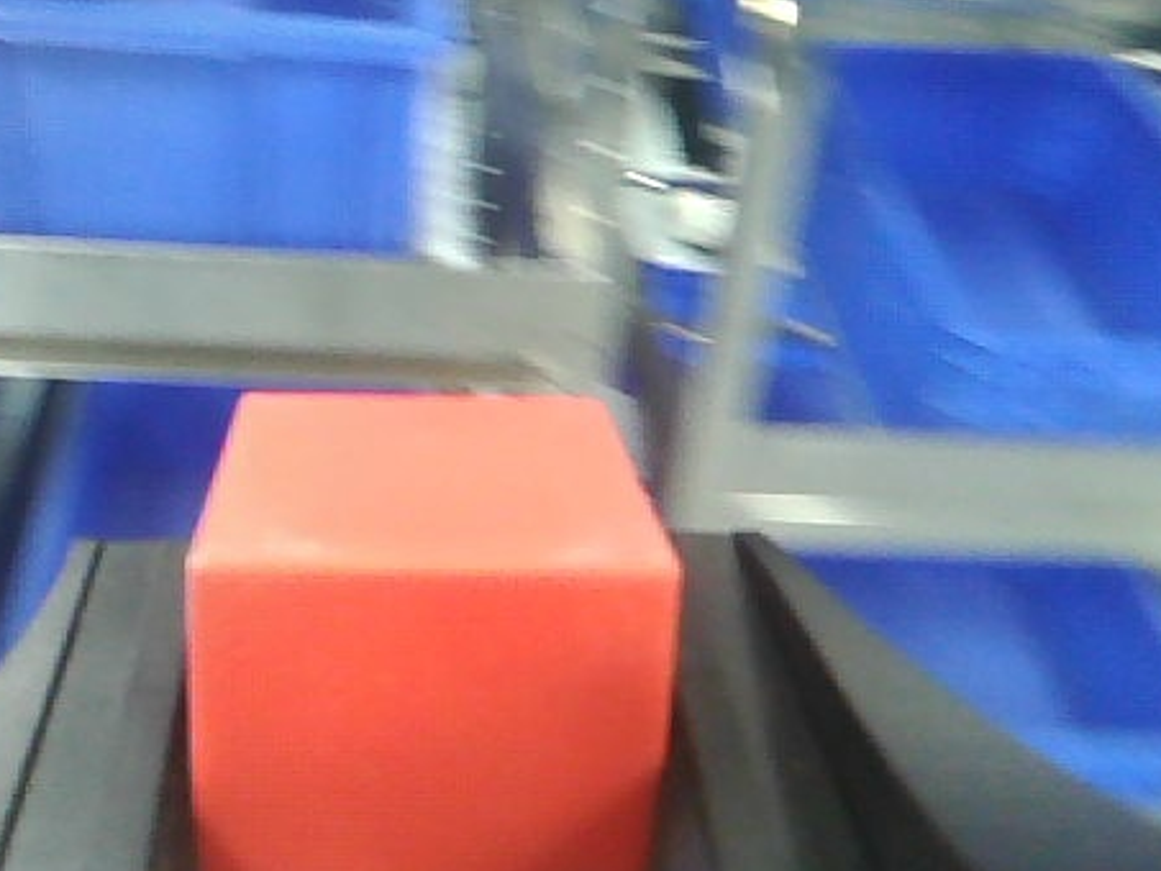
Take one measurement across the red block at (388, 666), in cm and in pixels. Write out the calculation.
True size ≈ 3.4 cm
Opposite edges: (190, 666), (672, 666)
Size in the image = 672 - 190 = 482 px
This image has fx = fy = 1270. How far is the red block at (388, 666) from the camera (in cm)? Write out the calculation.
Distance from the camera = focal length * true size / size in the image = 1270 * 3.4 / 482 = 9.0 cm
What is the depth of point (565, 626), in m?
0.088
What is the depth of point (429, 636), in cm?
8.8
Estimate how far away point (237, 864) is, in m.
0.094
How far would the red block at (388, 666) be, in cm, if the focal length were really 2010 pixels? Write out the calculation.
Distance from the camera = focal length * true size / size in the image = 2010 * 3.4 / 482 = 14.2 cm
